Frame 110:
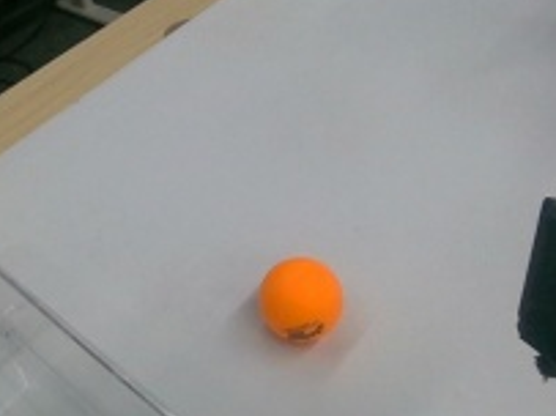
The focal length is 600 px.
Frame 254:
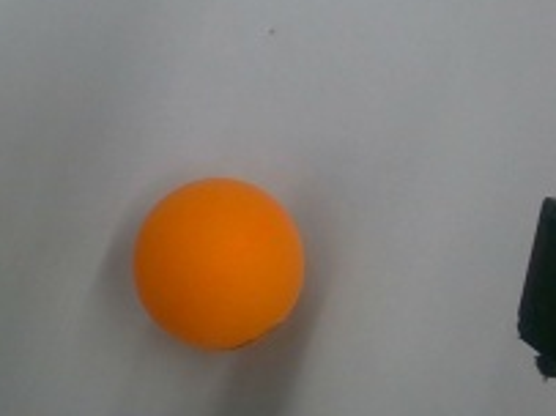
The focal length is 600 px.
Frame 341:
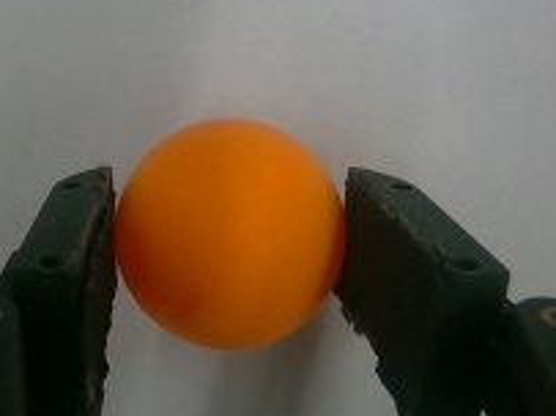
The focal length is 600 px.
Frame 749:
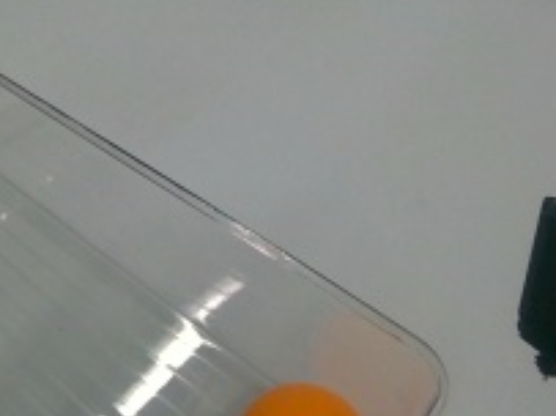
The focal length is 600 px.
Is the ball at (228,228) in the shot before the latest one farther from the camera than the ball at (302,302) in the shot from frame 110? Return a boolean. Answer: False
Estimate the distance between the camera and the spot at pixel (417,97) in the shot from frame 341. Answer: Approximately 136 mm
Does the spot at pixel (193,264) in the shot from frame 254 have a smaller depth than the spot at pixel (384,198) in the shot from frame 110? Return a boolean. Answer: True
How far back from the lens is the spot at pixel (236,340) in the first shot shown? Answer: Approximately 312 mm
